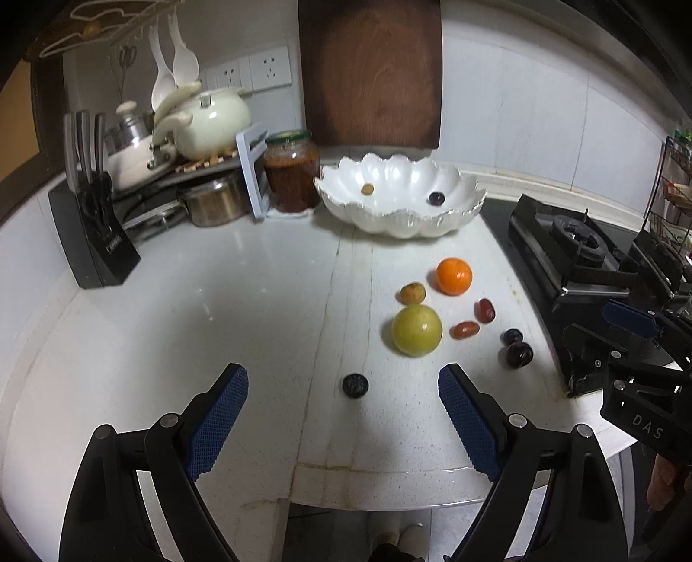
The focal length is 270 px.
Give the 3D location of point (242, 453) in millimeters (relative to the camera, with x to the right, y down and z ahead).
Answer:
(-85, 135, 184)

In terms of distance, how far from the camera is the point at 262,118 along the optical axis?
47.2cm

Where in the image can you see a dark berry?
[356, 384]

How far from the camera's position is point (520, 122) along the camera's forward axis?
40.1cm

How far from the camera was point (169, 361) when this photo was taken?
9.98 inches

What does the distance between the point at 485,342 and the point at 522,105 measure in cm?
53.9

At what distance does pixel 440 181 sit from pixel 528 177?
0.878ft

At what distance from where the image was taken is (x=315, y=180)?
0.397 meters

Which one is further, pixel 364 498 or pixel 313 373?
pixel 313 373

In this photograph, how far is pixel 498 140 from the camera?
0.448 m

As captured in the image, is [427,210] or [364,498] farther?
[427,210]

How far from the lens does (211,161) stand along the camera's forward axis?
15.16 inches

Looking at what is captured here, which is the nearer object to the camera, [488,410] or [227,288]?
[488,410]

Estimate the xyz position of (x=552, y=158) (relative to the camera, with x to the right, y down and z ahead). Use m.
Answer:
(0.514, -0.331, 0.437)

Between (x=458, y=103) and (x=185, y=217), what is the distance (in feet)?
2.171

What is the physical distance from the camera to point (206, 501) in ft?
0.484

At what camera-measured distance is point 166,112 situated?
0.321m

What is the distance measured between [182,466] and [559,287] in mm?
417
